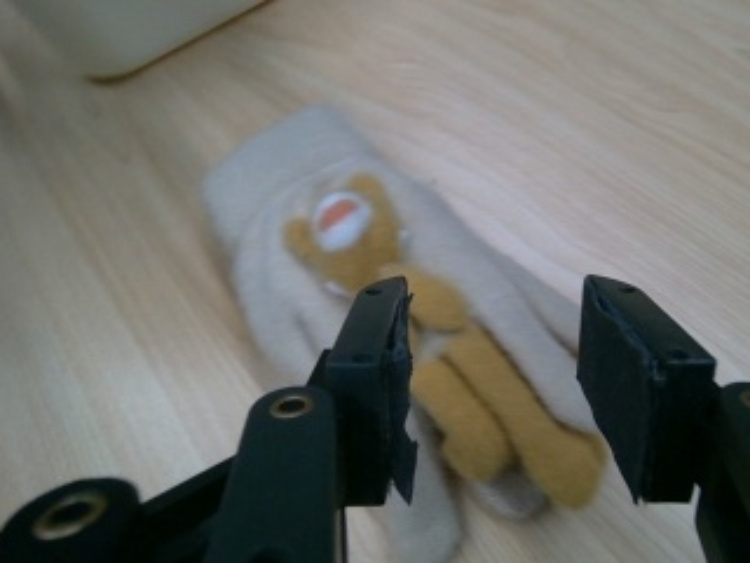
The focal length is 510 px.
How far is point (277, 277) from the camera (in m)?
0.18
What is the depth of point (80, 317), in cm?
23.1
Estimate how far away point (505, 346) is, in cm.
17.1
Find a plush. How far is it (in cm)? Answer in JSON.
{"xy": [329, 224], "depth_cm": 17.2}
